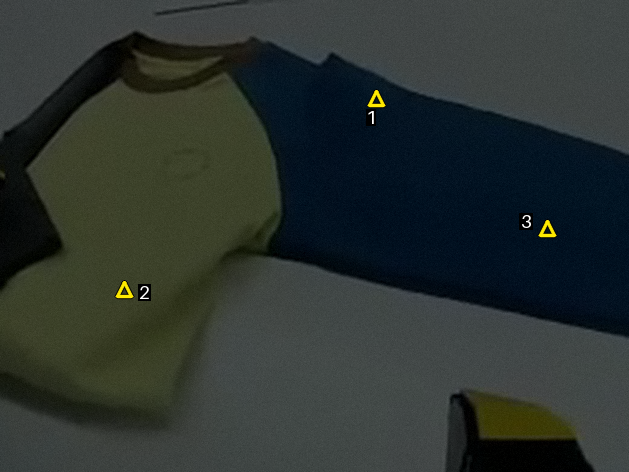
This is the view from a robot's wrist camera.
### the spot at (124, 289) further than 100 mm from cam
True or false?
true

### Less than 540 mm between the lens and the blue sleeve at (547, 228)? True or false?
true

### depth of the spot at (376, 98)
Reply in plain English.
The depth is 314 mm.

